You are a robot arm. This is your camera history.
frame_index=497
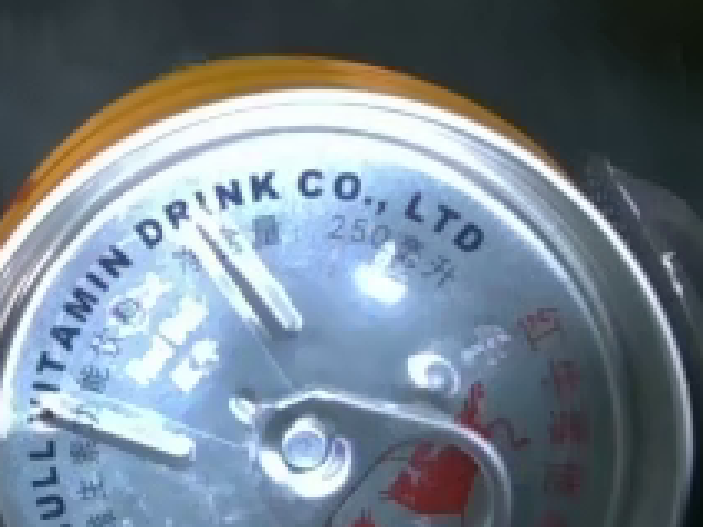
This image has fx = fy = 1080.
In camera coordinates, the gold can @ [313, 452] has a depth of ten centimetres.
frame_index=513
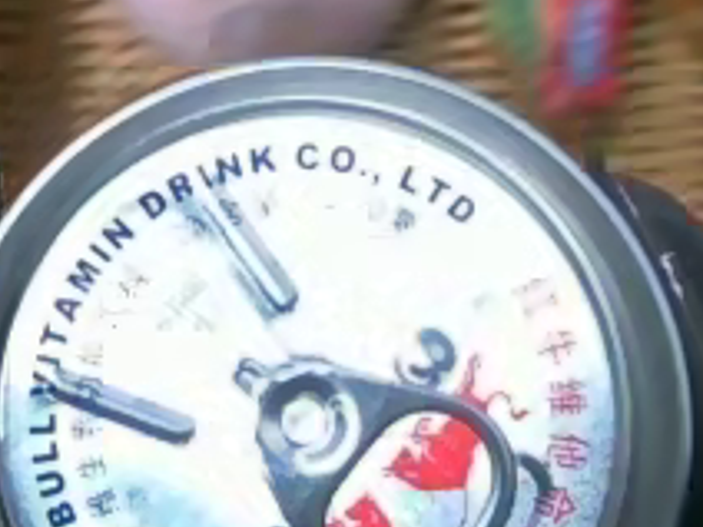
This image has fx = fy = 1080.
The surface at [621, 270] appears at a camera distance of ten centimetres.
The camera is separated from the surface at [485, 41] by twenty-six centimetres.
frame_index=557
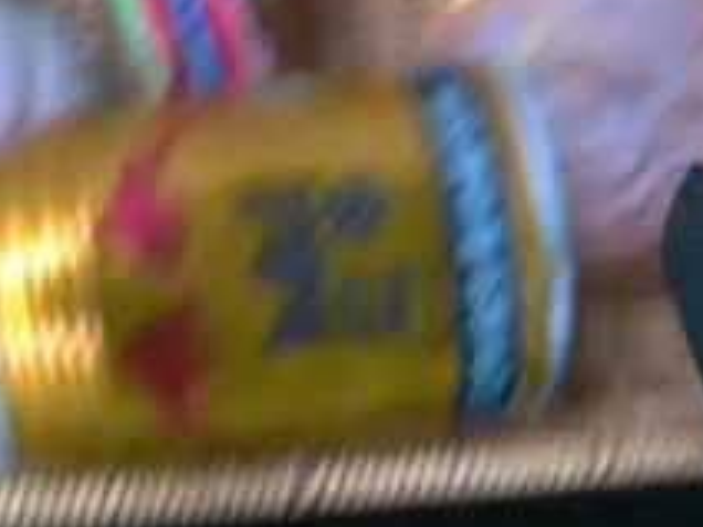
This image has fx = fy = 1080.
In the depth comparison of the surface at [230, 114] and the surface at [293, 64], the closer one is the surface at [230, 114].
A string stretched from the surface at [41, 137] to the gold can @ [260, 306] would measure five centimetres.
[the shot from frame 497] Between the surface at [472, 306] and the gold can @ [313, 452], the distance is two centimetres.
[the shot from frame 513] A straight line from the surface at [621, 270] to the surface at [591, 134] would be seventeen centimetres long.
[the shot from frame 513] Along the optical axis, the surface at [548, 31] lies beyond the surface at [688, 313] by twelve centimetres.
